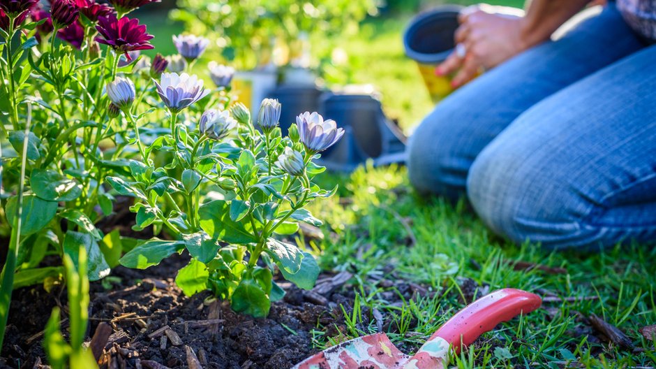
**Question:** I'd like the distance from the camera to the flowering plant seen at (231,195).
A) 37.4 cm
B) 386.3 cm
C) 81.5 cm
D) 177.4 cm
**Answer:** C) 81.5 cm

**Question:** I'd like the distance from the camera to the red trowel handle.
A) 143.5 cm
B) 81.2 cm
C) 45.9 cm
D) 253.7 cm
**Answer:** B) 81.2 cm

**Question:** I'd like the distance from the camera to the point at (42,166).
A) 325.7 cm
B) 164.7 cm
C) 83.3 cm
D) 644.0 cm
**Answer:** C) 83.3 cm

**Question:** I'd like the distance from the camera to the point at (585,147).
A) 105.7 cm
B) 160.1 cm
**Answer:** A) 105.7 cm

